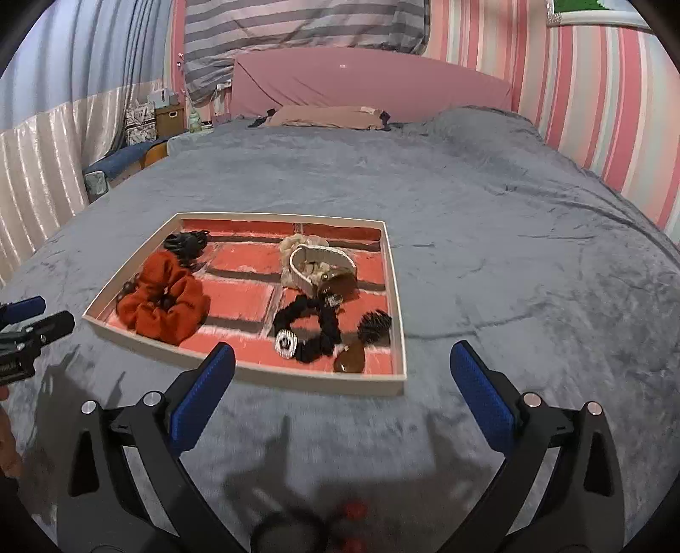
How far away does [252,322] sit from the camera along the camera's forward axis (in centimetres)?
24.8

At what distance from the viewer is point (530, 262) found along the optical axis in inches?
13.67

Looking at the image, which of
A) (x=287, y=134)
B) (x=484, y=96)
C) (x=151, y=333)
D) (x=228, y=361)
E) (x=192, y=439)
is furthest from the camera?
(x=484, y=96)

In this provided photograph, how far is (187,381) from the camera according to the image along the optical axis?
75mm

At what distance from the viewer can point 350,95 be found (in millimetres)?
1438

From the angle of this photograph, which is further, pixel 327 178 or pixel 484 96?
pixel 484 96

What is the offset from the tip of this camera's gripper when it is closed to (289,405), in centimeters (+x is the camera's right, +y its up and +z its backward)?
(-4.1, -6.8, -5.3)

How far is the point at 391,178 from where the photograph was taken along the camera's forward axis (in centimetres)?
61.8

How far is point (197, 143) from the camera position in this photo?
96.9 cm

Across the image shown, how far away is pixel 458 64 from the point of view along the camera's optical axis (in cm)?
129.7

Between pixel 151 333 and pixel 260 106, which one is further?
pixel 260 106

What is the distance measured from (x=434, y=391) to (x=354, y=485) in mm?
103

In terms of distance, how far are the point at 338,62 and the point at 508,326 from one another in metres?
1.798

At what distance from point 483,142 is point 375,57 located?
1055mm

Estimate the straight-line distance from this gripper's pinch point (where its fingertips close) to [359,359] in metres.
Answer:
0.096

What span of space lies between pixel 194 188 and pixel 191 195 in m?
0.048

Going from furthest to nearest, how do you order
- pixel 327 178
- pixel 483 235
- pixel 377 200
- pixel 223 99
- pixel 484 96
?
pixel 223 99, pixel 484 96, pixel 327 178, pixel 377 200, pixel 483 235

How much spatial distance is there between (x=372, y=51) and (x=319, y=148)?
3.809ft

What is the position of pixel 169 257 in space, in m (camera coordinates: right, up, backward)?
(-0.176, 0.013, -0.230)

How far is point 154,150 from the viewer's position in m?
1.386

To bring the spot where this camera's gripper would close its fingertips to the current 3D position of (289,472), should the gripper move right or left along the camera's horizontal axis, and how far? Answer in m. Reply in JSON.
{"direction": "left", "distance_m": 0.036}

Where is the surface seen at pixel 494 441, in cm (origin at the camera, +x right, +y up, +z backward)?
(5.1, -5.7, -6.2)

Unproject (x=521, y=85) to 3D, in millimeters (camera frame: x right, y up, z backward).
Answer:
(1273, 1299, -1151)

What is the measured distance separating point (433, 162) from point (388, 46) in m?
1.223

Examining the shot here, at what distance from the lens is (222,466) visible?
0.134m

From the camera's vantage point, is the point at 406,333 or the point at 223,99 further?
the point at 223,99

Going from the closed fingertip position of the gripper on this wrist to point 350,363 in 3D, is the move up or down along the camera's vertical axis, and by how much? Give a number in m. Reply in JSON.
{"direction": "down", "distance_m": 0.042}
